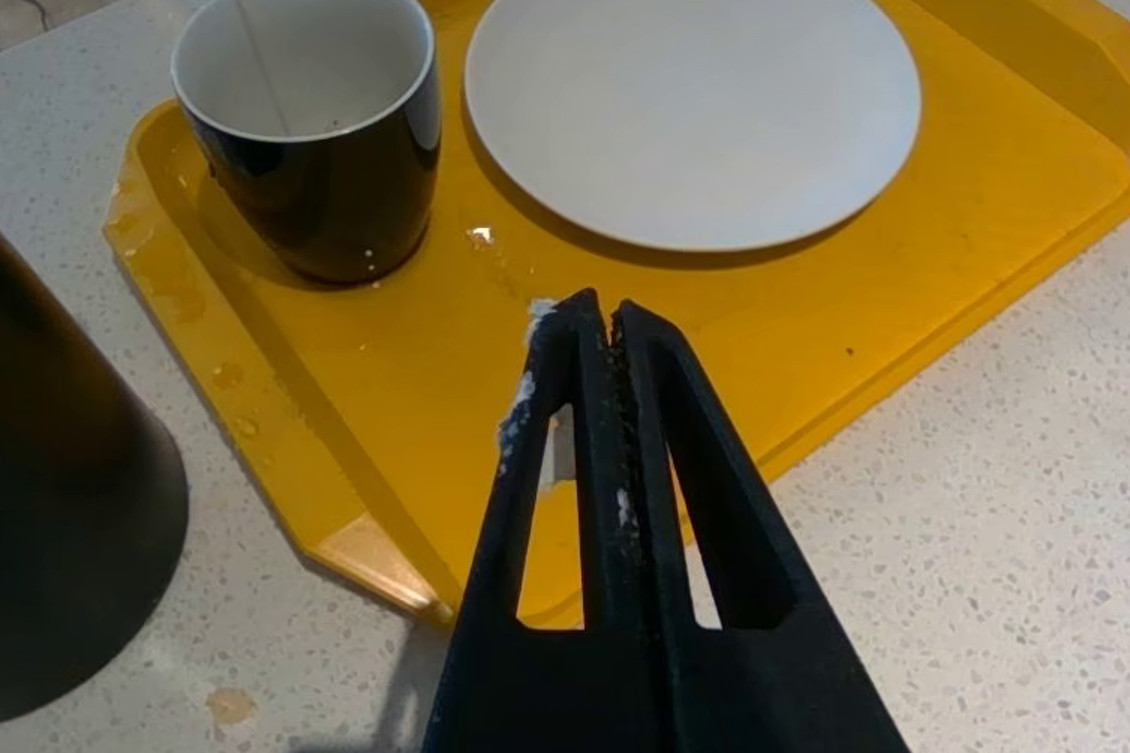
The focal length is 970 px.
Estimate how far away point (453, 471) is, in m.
0.359
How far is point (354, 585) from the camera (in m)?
0.340
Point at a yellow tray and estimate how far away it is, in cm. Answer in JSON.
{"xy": [352, 377], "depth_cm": 38.0}
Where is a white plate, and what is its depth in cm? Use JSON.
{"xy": [691, 87], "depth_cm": 45.3}
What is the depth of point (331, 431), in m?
0.354
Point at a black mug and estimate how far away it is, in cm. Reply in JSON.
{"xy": [306, 50], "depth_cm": 37.6}
